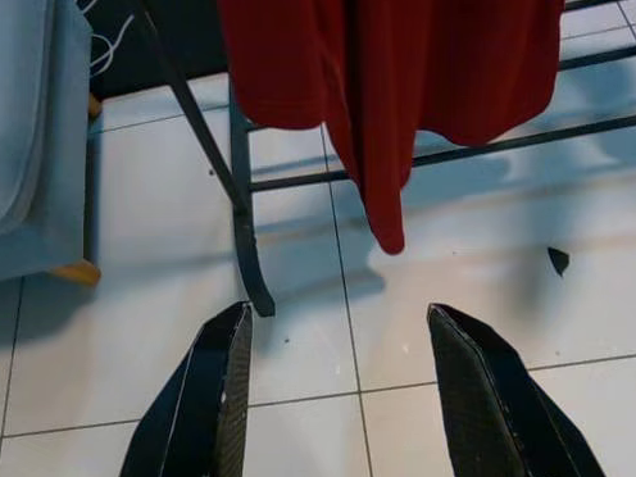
What's the depth to the spot at (236,91) (centimetres)? Answer: 35.8
What's the distance to the spot at (635,414) from the camera position (centimetres)? Answer: 66.7
Is the spot at (295,167) nearer to the camera than the spot at (469,344), or the other way round? Answer: spot at (469,344)
Along the viewing direction, how far away is the spot at (473,299) (centimetres)? Answer: 75.9
